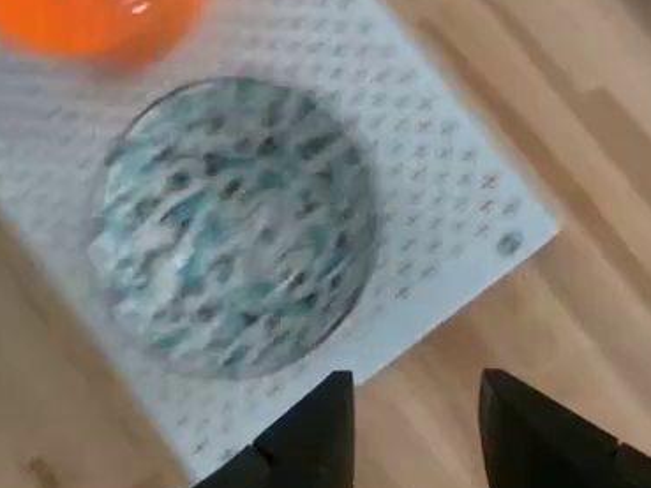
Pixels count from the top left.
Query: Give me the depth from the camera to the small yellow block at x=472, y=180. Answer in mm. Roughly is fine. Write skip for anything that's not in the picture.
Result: skip
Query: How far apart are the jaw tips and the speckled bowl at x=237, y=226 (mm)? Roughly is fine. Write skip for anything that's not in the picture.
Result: 194 mm
